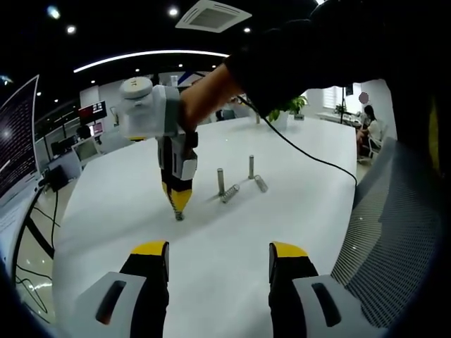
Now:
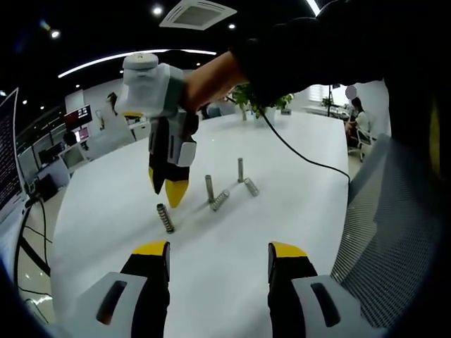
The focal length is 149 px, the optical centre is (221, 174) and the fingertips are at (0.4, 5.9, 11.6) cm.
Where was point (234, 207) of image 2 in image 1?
[243, 200]
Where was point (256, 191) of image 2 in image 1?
[266, 187]
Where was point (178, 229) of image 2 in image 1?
[187, 219]
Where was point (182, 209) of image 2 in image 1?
[192, 200]
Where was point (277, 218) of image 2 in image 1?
[284, 213]
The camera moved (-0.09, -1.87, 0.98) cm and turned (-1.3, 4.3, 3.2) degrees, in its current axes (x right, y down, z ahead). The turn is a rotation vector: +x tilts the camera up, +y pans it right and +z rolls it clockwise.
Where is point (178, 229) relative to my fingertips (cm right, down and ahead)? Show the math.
Same point in image 1: (187, 219)
Lens distortion: too large to triangulate
Estimated depth: about 23.9 cm
Right of the camera: about -7.5 cm
Down from the camera: about 9.5 cm
From the fingertips = (right, down, depth) - fingertips = (-7.5, 9.5, 23.9) - (0.4, 5.9, 11.6) = (-7.9, 3.6, 12.3) cm
Between the fingers? no
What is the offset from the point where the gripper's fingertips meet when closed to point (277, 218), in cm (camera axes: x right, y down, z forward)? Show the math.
Same point in image 1: (284, 213)
Lens distortion: small
Without the rotation = (284, 213) rotated by (1.3, -4.3, -3.2) degrees = (273, 205)
Parallax in y = 205 - 218 = -13 px
Pixels from centre = 205 - 174 = 31 px
Depth = (focal length * move down - pixels from centre * move ahead) / parallax = (149 * (-1.87) - 31 * 0.98) / (-13) = (-278.63 - 30.38) / (-13) = -309.01 / (-13) = 23.8 cm
Right of the camera: about 9.6 cm
Down from the camera: about 7.6 cm
From the fingertips = (right, down, depth) - fingertips = (9.6, 7.6, 23.8) - (0.4, 5.9, 11.6) = (9.2, 1.7, 12.2) cm
Between the fingers? no
